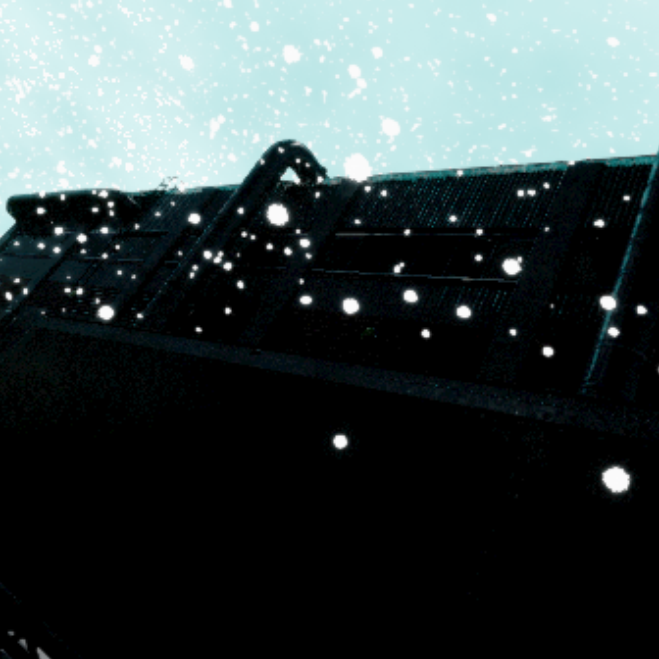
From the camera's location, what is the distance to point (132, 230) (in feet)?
93.5

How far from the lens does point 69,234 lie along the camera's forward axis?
1268 inches

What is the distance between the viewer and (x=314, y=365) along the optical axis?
5.32 m

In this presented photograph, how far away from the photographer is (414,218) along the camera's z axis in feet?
61.3

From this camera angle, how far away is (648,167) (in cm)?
1520

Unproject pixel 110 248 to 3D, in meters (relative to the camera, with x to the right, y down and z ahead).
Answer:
(-9.86, -3.87, 28.76)

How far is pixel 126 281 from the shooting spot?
25.6 metres

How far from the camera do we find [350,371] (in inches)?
199

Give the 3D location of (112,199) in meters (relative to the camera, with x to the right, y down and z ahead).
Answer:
(-9.95, -6.21, 29.13)

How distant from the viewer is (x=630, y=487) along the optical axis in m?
3.36

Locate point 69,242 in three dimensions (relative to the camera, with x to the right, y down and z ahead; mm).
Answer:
(-12522, -4422, 30763)

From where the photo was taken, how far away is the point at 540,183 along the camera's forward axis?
55.3ft
